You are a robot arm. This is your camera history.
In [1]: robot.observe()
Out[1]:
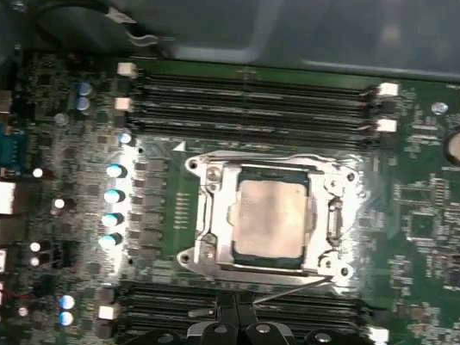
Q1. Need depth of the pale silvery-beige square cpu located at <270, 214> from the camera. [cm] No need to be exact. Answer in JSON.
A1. {"result_cm": 20}

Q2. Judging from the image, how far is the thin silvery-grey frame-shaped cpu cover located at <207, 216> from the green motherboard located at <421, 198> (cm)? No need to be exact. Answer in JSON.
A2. {"result_cm": 13}

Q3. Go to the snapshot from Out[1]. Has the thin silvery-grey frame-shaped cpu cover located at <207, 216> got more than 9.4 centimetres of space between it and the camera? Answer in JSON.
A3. {"result": true}

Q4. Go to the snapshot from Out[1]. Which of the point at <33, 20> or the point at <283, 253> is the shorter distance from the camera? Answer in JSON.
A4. {"result": "point at <33, 20>"}

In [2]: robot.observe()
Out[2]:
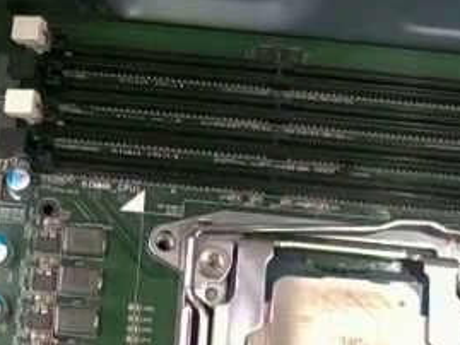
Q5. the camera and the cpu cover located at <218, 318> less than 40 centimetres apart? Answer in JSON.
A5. {"result": true}

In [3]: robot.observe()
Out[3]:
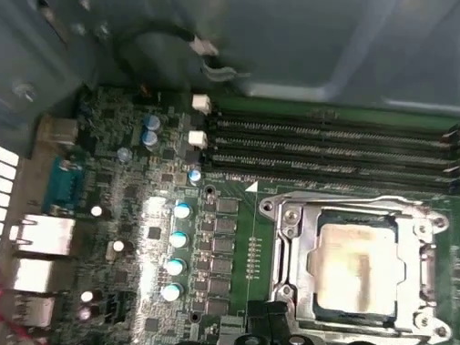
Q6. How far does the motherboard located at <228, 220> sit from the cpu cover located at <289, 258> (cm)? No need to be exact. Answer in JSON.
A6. {"result_cm": 4}

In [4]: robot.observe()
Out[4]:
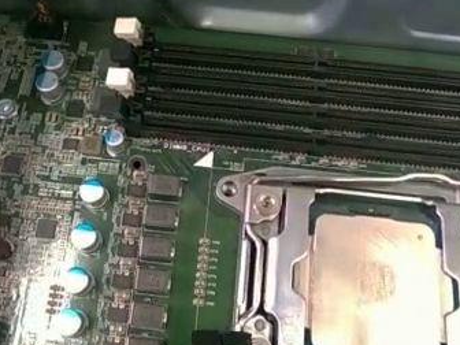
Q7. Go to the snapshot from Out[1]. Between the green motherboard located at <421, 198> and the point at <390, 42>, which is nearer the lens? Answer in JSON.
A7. {"result": "point at <390, 42>"}

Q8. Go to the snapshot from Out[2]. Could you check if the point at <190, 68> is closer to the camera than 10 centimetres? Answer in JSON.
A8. {"result": false}

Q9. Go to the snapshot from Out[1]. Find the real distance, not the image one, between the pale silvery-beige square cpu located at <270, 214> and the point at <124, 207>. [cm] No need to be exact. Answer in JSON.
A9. {"result_cm": 9}

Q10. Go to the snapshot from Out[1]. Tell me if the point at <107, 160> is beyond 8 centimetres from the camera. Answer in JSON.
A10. {"result": true}

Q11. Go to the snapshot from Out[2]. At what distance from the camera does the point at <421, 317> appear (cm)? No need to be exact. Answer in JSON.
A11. {"result_cm": 18}

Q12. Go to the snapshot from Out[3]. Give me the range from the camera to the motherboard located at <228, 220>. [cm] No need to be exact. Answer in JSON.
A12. {"result_cm": 19}

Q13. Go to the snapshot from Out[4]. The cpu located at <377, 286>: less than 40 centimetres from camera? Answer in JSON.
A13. {"result": true}

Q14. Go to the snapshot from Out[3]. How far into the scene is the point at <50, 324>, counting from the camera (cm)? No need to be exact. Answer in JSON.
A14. {"result_cm": 17}

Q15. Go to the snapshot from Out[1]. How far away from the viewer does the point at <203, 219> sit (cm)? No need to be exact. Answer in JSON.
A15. {"result_cm": 20}

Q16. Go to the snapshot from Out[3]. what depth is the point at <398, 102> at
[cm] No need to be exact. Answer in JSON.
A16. {"result_cm": 20}

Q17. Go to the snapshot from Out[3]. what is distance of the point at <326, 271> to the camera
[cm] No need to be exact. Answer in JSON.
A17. {"result_cm": 18}

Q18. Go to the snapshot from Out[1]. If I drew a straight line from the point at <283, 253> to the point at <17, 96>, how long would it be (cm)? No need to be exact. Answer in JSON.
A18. {"result_cm": 17}

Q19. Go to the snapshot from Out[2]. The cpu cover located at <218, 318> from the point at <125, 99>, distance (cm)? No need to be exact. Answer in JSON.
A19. {"result_cm": 6}

